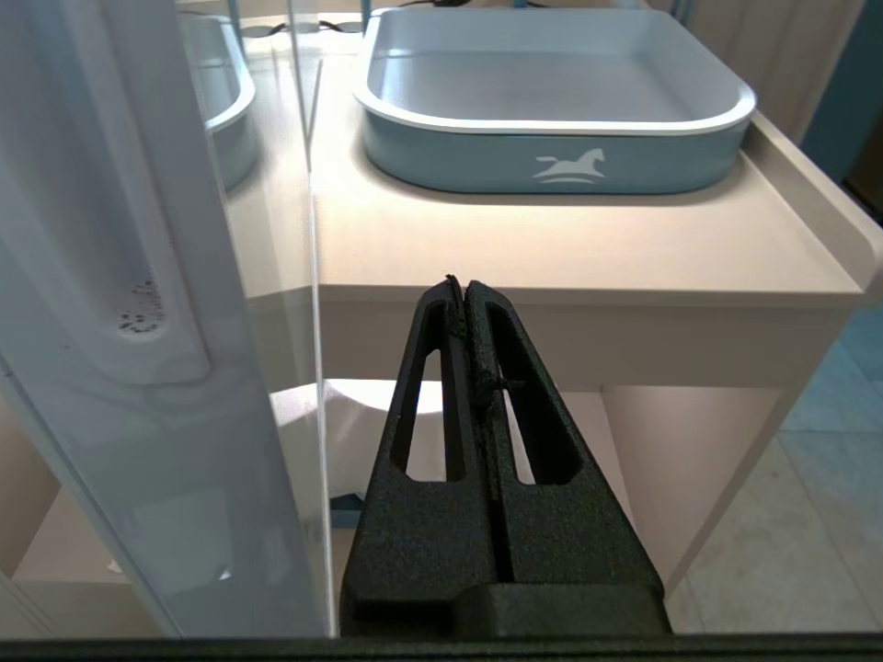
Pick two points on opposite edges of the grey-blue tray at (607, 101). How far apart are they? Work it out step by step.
Real span ≈ 32.8 cm
Edges: (357, 99), (756, 103)
Span in the image = √((756 - 357)² + (103 - 99)²) = 399 px
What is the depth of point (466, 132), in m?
0.46
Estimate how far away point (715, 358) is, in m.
0.45
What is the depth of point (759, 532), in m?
1.26
